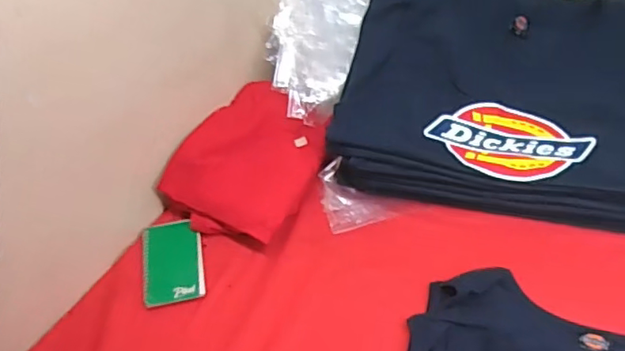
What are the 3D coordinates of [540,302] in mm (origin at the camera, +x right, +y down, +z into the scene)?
(277, 154, 697)

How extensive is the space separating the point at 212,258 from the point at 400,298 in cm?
27.1

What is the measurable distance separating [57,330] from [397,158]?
523 millimetres

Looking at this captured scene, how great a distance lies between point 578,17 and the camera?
0.888m

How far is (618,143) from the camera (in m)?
0.799

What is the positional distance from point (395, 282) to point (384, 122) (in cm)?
23.2

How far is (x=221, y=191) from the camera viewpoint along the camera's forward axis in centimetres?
84.7

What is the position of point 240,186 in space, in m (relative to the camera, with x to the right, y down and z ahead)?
(-0.107, 0.017, 0.855)

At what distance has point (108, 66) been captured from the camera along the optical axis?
753mm

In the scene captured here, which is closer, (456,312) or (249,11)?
(456,312)

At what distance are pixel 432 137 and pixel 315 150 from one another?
186 mm

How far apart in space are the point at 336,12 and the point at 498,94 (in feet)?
0.922

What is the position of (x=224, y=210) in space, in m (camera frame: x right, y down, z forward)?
(-0.129, 0.051, 0.837)

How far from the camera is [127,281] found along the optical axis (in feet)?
2.649

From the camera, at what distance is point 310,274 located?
2.575ft

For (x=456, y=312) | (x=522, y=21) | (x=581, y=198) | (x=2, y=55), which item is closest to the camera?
(x=2, y=55)

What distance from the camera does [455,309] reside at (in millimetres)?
705

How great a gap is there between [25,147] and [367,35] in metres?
0.509

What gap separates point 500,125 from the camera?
2.791ft

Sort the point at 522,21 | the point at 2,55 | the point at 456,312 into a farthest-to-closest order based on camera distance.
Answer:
the point at 522,21
the point at 456,312
the point at 2,55

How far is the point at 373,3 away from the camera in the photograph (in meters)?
0.880

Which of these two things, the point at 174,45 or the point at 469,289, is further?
the point at 174,45

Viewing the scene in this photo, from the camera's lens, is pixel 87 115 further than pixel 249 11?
No
